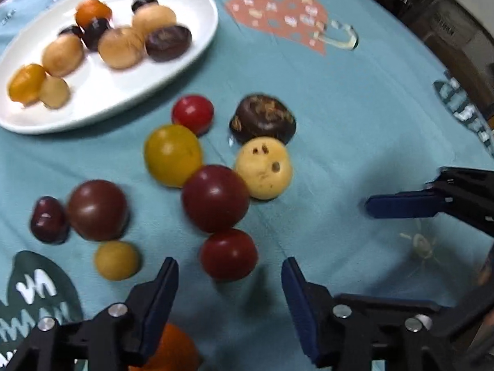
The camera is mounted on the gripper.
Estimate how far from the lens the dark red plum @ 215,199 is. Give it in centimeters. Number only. 13
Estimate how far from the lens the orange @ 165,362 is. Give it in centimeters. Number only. 10
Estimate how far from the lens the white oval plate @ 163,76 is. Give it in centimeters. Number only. 16
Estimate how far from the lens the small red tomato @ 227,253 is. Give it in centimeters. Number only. 13
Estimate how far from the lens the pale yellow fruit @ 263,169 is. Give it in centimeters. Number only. 15
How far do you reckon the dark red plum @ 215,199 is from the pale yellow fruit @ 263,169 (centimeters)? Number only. 3
